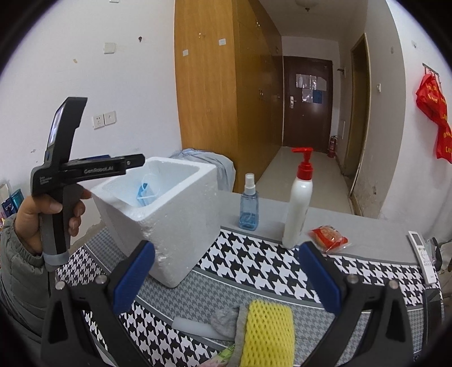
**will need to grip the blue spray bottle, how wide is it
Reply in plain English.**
roughly 3.7 cm

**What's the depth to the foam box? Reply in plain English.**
24.1 cm or so.

